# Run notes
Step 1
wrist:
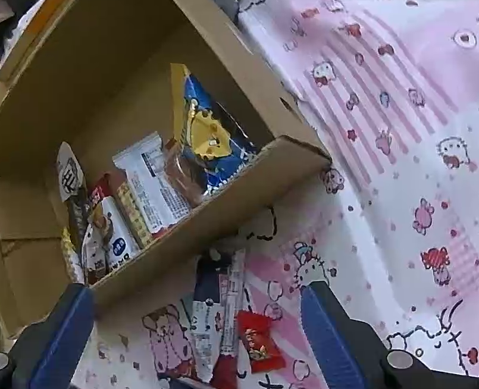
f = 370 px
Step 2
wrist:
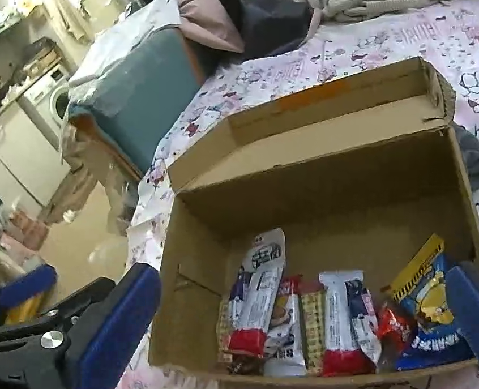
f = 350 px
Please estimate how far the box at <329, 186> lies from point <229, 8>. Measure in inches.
36.9 inches
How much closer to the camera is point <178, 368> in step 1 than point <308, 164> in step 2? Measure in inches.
1.6 inches
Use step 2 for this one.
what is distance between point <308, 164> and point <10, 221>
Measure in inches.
94.4 inches
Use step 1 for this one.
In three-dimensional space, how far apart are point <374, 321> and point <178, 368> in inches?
6.3 inches
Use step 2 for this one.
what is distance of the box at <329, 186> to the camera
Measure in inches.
12.8 inches
